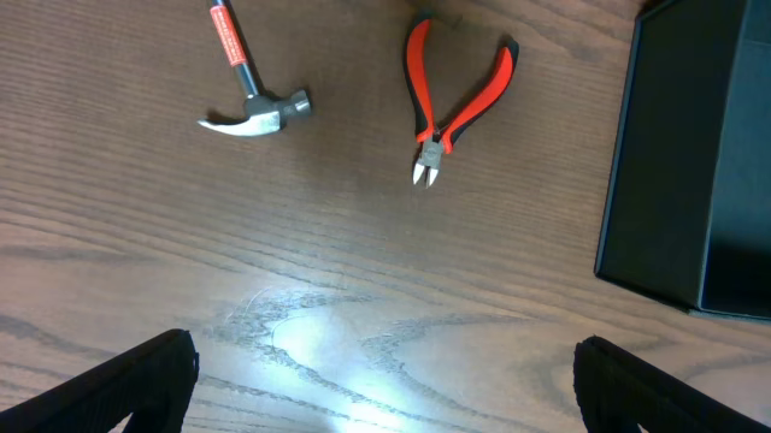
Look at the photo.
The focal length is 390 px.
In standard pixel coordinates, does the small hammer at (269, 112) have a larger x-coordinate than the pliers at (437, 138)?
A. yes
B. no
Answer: B. no
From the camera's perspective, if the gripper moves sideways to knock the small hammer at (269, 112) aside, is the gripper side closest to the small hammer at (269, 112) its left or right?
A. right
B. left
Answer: B. left
